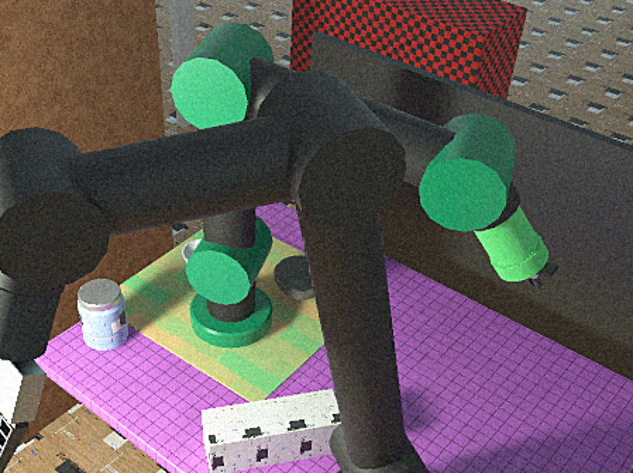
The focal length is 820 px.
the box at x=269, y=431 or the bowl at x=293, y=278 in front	The box.
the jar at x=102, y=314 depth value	1.30 metres.
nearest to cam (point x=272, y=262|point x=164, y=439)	Point x=164, y=439.
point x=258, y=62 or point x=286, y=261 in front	Point x=258, y=62.
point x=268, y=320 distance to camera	1.39 metres.
